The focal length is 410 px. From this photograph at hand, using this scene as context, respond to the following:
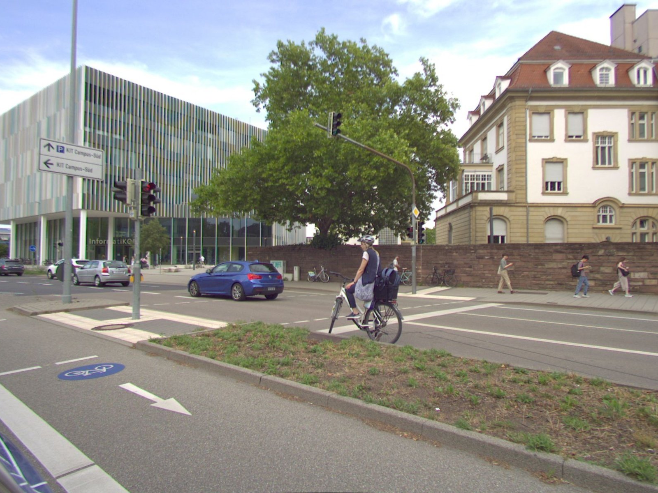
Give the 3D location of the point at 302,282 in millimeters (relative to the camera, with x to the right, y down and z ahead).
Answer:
(-943, 1233, 14337)

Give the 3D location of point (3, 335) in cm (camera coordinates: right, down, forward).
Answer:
(-618, 165, 783)

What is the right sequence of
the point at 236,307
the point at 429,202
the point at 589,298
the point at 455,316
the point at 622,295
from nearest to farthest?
the point at 455,316 < the point at 236,307 < the point at 589,298 < the point at 622,295 < the point at 429,202

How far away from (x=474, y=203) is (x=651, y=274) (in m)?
16.9

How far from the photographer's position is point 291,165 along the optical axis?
70.0ft

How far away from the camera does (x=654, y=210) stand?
1304 inches

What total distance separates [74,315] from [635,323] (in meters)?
14.0

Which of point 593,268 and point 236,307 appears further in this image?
point 593,268

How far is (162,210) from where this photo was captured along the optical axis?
67591 millimetres

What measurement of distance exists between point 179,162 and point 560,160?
58.4 m

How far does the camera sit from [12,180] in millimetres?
74241

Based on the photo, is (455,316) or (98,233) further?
(98,233)

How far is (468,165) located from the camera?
38.7 metres

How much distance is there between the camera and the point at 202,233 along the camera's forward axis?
69.1 m

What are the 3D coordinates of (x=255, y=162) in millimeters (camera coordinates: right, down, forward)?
(-3993, -4417, 22241)

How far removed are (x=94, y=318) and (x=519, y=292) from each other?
17.2 meters

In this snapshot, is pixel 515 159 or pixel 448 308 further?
pixel 515 159

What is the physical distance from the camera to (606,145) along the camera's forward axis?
33.8 metres

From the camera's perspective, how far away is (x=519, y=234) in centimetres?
3360

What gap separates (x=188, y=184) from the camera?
7148cm

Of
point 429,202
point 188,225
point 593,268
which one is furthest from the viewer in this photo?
point 188,225

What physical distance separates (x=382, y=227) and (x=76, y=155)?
1841 cm

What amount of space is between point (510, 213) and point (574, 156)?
707cm
